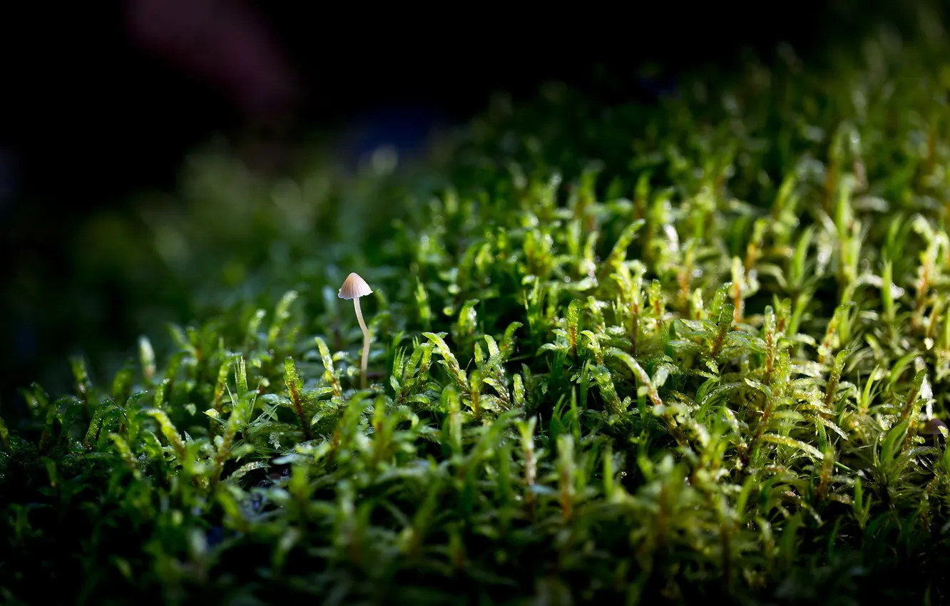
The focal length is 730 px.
Set the gripper width for the mushroom stem at pixel column 365, row 343: how wide is it in millimeters? Just the number.
1
Report the depth value at the tiny white mushroom. [millimeters] Just the number.
137
how long the mushroom stem at pixel column 365, row 343 in real life
[millimeters] Just the number.
17
